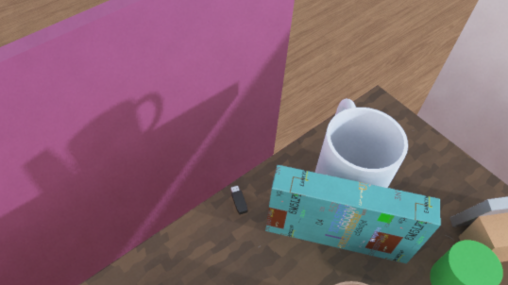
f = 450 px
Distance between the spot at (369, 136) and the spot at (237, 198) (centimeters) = 15.2
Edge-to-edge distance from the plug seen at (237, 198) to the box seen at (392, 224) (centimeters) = 2.3
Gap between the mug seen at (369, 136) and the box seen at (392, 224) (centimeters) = 0.7
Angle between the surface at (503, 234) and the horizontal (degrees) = 0
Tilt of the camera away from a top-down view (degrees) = 36
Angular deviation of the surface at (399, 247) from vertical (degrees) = 0
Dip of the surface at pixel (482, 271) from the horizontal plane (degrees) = 0
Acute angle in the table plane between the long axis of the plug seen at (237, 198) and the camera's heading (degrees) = 22
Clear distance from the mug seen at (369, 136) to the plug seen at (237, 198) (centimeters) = 7.4
